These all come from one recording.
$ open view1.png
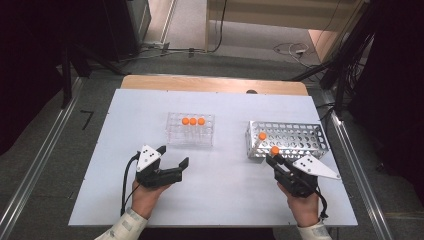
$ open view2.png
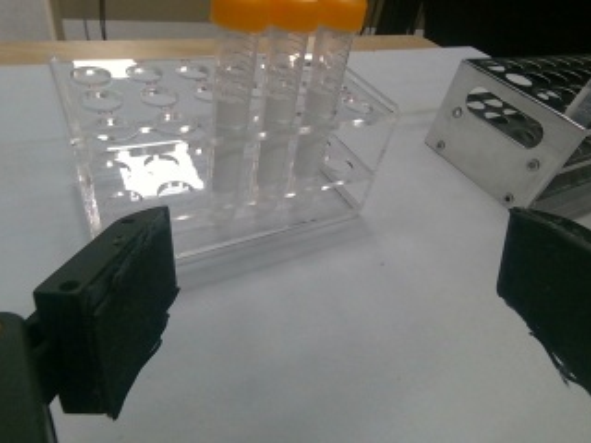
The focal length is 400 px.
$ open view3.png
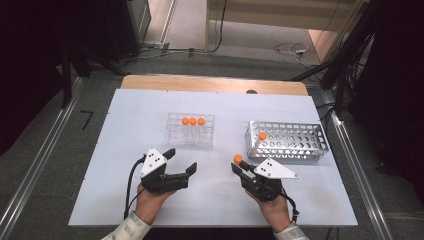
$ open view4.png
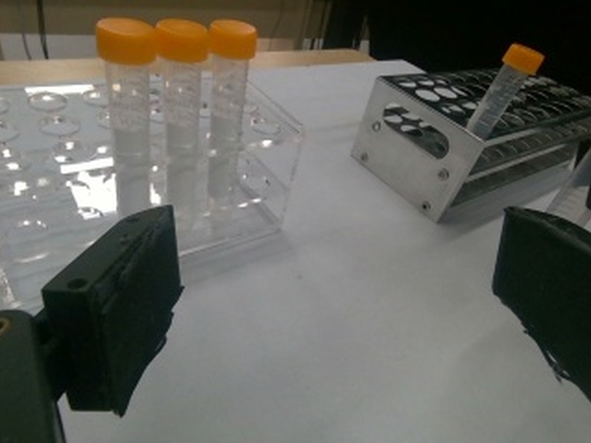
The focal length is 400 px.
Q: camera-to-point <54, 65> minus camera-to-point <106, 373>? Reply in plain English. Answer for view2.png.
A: 106 mm behind.
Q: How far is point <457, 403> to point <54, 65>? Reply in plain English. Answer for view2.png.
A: approx 228 mm
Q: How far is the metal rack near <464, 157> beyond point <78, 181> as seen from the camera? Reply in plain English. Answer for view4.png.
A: Estimated 107 mm.
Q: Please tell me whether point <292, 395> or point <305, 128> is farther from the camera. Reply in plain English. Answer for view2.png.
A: Point <305, 128> is further away.
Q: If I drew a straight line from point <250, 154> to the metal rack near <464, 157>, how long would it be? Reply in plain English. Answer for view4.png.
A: Best guess: 150 mm.
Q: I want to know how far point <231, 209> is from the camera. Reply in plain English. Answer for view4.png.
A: About 235 mm from the camera.
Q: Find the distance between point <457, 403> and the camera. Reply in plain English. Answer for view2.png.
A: 171 mm or so.
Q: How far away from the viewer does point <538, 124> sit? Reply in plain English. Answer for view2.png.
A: About 271 mm.
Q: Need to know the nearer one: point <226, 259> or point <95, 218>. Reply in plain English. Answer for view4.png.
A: Point <95, 218>, by the look of it.
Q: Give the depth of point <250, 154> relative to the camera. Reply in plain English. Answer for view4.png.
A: The depth is 221 mm.
